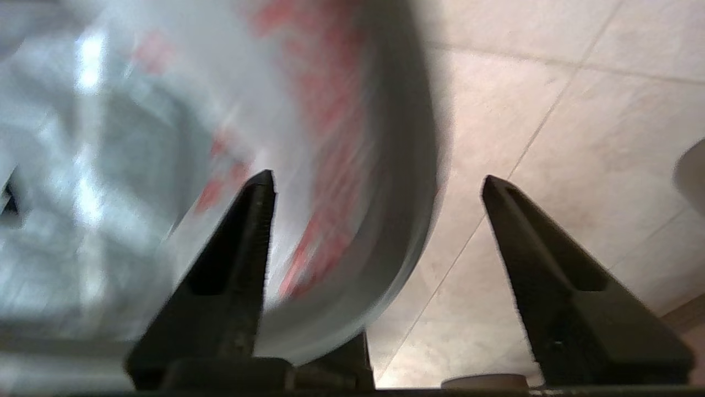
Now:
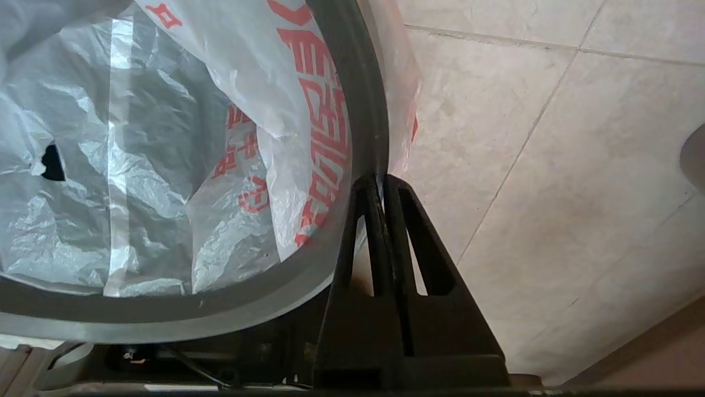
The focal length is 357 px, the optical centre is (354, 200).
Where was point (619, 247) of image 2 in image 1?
[610, 257]
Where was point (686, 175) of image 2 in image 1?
[680, 190]
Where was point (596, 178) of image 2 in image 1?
[591, 191]
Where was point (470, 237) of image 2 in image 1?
[462, 246]
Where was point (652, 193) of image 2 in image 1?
[646, 206]
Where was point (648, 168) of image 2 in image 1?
[643, 182]
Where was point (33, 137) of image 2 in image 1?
out of view
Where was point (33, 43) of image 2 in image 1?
out of view
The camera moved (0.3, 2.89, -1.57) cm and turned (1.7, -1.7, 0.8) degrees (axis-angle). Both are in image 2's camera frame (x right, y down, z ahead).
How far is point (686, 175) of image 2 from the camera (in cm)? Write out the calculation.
Same point in image 1: (680, 190)
Lens distortion: small
Corrected for the turn = (680, 190) rotated by (-1.7, 1.7, -0.8) degrees = (700, 196)
Shift in y = 196 − 175 = 21 px
Pixels from centre = 196 − 200 = -4 px
Depth = (focal length × move down − pixels from centre × move ahead) / shift = (357 × 2.89 − (-4) × (-1.57)) / 21 = (1031.73 − 6.28) / 21 = 1025.45 / 21 = 48.8 cm
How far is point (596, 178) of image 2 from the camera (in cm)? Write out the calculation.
Same point in image 1: (591, 191)
Lens distortion: small
Corrected for the turn = (591, 191) rotated by (-1.7, 1.7, -0.8) degrees = (606, 198)
Shift in y = 198 − 178 = 20 px
Pixels from centre = 198 − 200 = -2 px
Depth = (focal length × move down − pixels from centre × move ahead) / shift = (357 × 2.89 − (-2) × (-1.57)) / 20 = (1031.73 − 3.14) / 20 = 1028.59 / 20 = 51.4 cm
